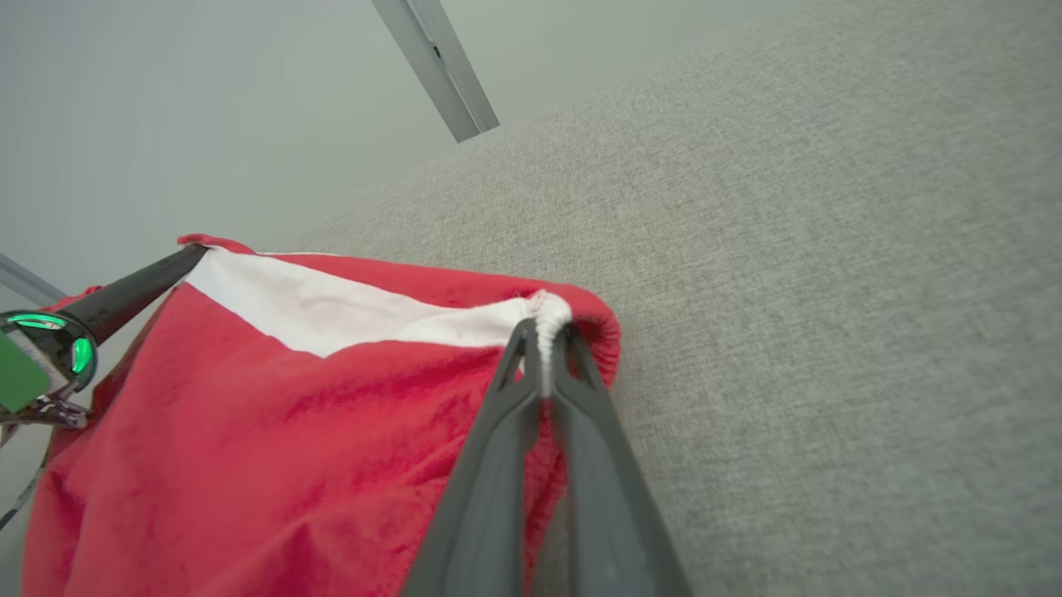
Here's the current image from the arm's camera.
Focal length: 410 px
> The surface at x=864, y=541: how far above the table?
~0 mm
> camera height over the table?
~107 mm
